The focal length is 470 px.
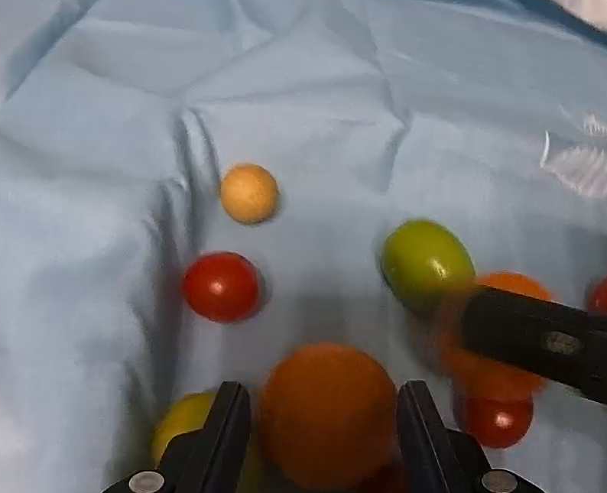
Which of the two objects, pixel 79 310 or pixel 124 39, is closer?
pixel 79 310

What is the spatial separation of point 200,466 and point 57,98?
214 mm

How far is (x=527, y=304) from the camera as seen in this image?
4.15 inches

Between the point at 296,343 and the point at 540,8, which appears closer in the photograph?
the point at 296,343

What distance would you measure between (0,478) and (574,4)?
0.605 meters

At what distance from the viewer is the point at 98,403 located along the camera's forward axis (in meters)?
0.124

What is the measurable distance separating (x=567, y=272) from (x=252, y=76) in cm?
19.7

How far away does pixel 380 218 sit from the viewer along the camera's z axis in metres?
0.222

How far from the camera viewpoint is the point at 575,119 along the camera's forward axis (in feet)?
1.022

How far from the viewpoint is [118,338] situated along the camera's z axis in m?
0.137

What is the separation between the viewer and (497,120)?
0.801 feet

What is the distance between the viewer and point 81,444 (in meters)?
0.120

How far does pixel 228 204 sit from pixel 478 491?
15.6 centimetres

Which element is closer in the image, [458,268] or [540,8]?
[458,268]

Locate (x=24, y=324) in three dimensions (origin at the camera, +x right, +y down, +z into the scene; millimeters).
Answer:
(-108, 29, 158)

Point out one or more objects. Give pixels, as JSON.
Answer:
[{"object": "blue floral sheet", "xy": [87, 70]}]

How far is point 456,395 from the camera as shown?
16.9cm

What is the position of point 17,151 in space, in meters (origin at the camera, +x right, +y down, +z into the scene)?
(-0.134, -0.046, 0.190)
